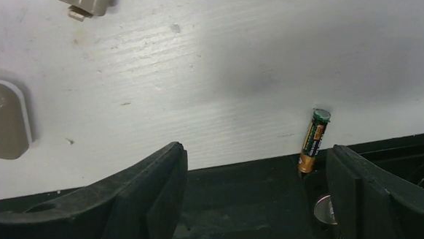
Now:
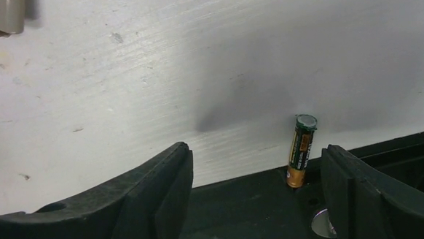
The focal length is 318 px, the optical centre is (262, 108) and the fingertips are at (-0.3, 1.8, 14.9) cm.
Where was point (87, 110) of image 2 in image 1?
[137, 87]
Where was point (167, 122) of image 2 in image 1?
[205, 104]
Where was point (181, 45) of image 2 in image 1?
[227, 40]
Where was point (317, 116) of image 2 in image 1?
[331, 111]
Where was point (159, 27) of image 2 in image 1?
[212, 23]
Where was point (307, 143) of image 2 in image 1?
[320, 133]
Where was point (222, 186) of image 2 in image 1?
[241, 167]
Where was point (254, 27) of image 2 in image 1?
[289, 31]
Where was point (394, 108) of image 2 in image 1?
[395, 111]
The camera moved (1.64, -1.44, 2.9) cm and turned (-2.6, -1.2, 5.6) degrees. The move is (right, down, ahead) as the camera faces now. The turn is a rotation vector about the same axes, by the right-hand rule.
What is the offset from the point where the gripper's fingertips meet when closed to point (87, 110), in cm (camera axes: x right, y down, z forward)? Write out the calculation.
Same point in image 1: (137, 87)
Lens distortion: small
Corrected for the turn = (137, 87) rotated by (2.6, 1.2, -5.6) degrees = (142, 85)
Shift in x = 142 − 87 = 55 px
Pixels from centre = 142 − 262 = -120 px
Depth = (focal length × move right − pixels from centre × move ahead) ÷ shift = (318 × 1.64 − (-120) × 2.9) ÷ 55 = (521.52 − (-348)) ÷ 55 = 869.52 ÷ 55 = 15.8 cm
Right of the camera = (x − centre x) × depth ÷ focal length = (87 − 262) × 15.8 ÷ 318 = -8.7 cm
Down from the camera = (y − centre y) × depth ÷ focal length = (110 − 108) × 15.8 ÷ 318 = 0.1 cm
Offset = (right, down, depth) − fingertips = (-8.7, 0.1, 15.8) − (-0.3, 1.8, 14.9) = (-8.4, -1.7, 0.9) cm
Would the fingertips close on that exact spot? no
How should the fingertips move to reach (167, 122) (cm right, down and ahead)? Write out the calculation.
Same point in image 1: (205, 104)
Lens distortion: small
Corrected for the turn = (205, 104) rotated by (2.6, 1.2, -5.6) degrees = (211, 95)
Shift in x = 211 − 167 = 44 px
Pixels from centre = 211 − 262 = -51 px
Depth = (focal length × move right − pixels from centre × move ahead) ÷ shift = (318 × 1.64 − (-51) × 2.9) ÷ 44 = (521.52 − (-147.9)) ÷ 44 = 669.42 ÷ 44 = 15.2 cm
Right of the camera = (x − centre x) × depth ÷ focal length = (167 − 262) × 15.2 ÷ 318 = -4.5 cm
Down from the camera = (y − centre y) × depth ÷ focal length = (122 − 108) × 15.2 ÷ 318 = 0.7 cm
Offset = (right, down, depth) − fingertips = (-4.5, 0.7, 15.2) − (-0.3, 1.8, 14.9) = (-4.2, -1.1, 0.3) cm
Would the fingertips close on that exact spot? maybe
